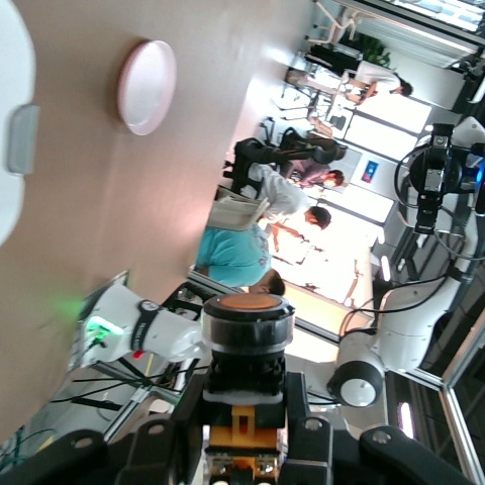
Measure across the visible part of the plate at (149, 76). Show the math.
Physical span ≈ 17.3 cm
Edges: (138, 135), (154, 41)
Apparent span = √((154 − 138)² + (135 − 41)²) = 95 px
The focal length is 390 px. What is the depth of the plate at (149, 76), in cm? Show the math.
Distance = focal length × physical span ÷ apparent span = 390 × 17.3 ÷ 95 = 71.0 cm
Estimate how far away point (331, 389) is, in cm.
91.6
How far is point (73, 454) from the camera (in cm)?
10.3
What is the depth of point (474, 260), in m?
0.699
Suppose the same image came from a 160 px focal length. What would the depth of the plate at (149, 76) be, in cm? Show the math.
Distance = focal length × physical span ÷ apparent span = 160 × 17.3 ÷ 95 = 29.1 cm
